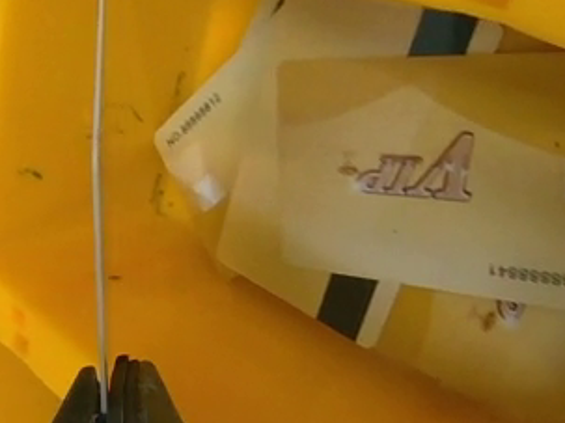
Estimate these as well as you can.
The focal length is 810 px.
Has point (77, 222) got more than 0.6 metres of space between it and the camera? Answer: Nope.
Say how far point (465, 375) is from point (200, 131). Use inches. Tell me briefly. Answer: Straight-line distance, point (465, 375) to point (200, 131): 3.8 inches.
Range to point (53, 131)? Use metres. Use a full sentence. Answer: Point (53, 131) sits 0.215 metres from the camera.
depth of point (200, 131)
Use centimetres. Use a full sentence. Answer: Point (200, 131) is at a depth of 23.6 centimetres.
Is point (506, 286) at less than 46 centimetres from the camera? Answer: Yep.
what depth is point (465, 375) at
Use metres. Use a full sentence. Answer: Point (465, 375) appears at a camera distance of 0.204 metres.
